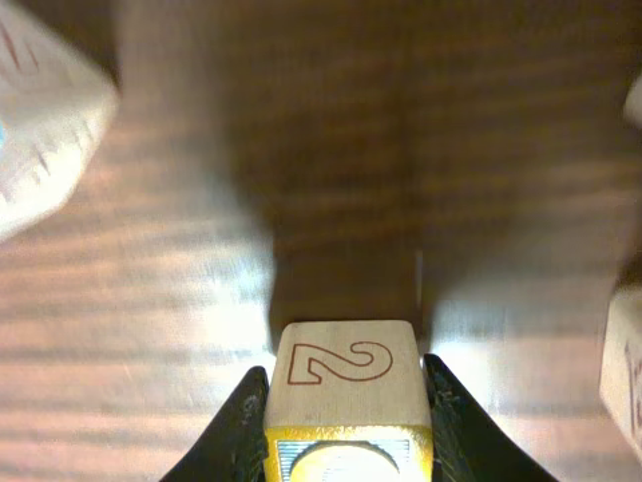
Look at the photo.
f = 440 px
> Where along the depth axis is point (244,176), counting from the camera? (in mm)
The camera is 88 mm from point (244,176).
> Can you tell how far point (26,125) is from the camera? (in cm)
That's 6.1 cm.
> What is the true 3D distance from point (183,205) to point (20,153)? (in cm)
I get 3.3 cm.
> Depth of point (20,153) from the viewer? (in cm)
6.3 cm, roughly.
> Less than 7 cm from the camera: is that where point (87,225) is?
No.
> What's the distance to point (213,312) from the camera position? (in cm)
Its depth is about 10.3 cm.
